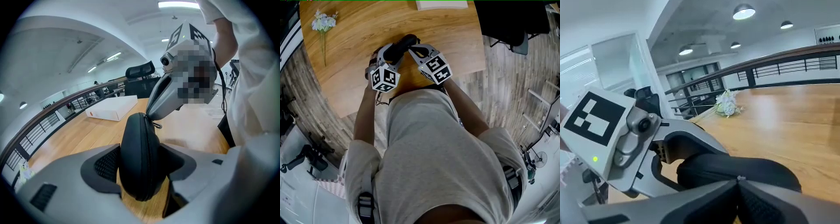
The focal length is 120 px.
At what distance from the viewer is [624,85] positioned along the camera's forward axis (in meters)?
3.68

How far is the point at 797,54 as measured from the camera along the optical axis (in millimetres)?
564

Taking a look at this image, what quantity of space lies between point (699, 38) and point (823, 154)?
534.1 cm

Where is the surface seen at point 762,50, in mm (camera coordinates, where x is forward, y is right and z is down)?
(4959, 2725, -2994)

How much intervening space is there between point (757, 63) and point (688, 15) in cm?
352.1

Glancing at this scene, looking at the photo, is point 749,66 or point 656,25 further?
point 656,25

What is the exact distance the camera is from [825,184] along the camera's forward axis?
10.5 centimetres

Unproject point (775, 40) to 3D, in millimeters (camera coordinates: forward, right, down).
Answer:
(4297, 3086, -3259)

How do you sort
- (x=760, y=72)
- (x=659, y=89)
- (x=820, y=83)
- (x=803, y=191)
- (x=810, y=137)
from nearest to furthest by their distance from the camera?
1. (x=803, y=191)
2. (x=810, y=137)
3. (x=820, y=83)
4. (x=659, y=89)
5. (x=760, y=72)

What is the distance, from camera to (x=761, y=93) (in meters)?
0.66

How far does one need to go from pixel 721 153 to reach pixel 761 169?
0.06m

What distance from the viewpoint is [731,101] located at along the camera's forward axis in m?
0.51

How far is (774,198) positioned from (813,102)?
1.563ft

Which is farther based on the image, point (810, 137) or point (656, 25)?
point (656, 25)

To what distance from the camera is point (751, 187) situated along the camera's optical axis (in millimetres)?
79

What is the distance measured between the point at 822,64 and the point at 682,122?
5933 mm

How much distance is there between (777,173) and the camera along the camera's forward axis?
10.1 centimetres

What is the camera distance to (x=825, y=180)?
0.11m

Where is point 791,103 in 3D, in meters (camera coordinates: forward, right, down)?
(0.398, 0.355, -0.038)

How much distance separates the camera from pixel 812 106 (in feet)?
1.03

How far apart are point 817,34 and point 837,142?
6169 mm

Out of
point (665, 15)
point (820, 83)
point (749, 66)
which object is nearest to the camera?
point (820, 83)

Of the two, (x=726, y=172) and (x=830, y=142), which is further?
(x=830, y=142)
